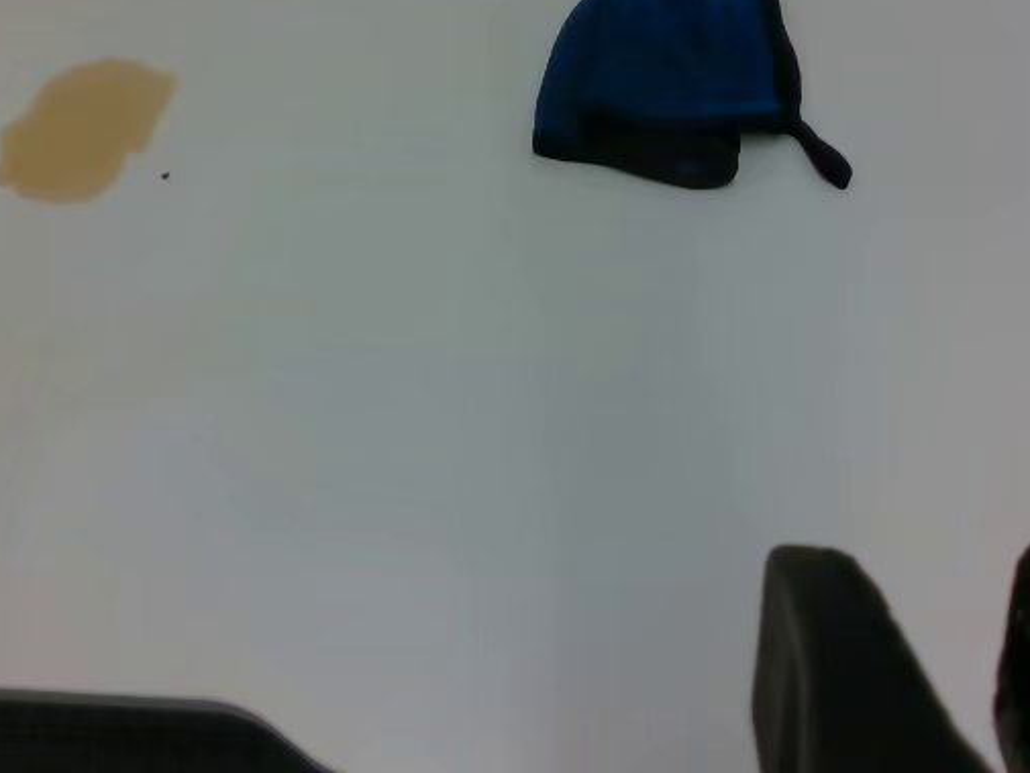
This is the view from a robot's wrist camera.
Suppose I rotate this shot 90° clockwise to make it portrait. Will the brown stain at (94,115) sit lower or higher in the frame than the blue rag at (672,64)?
higher
Which direction of camera yaw, left or right, would bring the blue rag at (672,64) closer to the middle of the image?
right
In a horizontally flipped print of this photo, which half, right or left, should you tell a friend to check for the brown stain at (94,115)?
right
